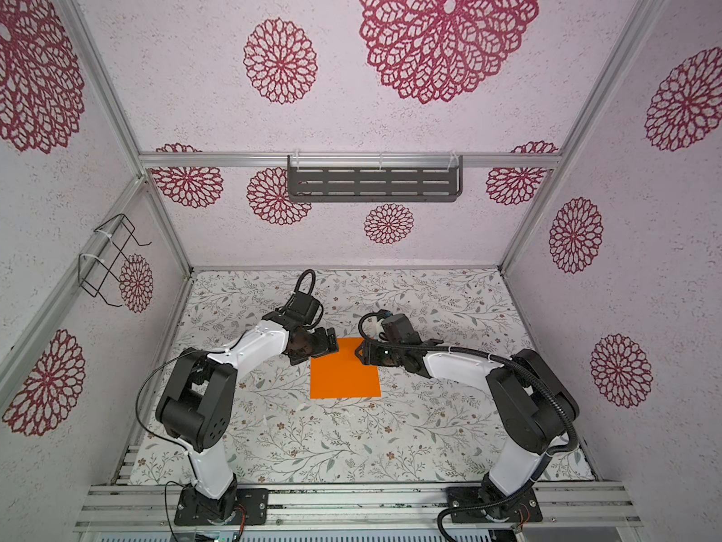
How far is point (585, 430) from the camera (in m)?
0.905
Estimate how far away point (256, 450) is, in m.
0.837
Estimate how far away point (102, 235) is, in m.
0.795
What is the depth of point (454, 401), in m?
0.917
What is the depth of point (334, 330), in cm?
86.9
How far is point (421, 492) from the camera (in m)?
0.787
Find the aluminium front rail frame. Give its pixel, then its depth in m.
(108, 506), 0.768 m
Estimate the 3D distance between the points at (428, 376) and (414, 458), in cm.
26.9
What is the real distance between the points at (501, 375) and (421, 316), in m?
0.609
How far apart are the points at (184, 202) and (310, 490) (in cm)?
90.7
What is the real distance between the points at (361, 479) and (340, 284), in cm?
62.8
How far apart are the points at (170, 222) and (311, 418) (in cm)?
77.4
